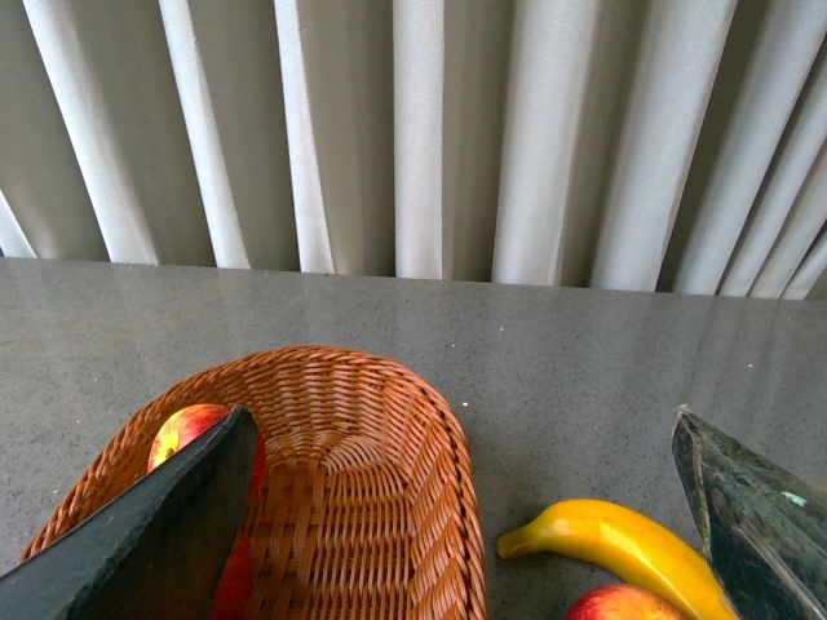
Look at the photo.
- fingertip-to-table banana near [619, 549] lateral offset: 4.7 inches right
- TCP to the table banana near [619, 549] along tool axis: 5.0 inches
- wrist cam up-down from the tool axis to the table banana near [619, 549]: 8.5 inches down
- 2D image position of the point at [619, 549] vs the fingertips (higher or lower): lower
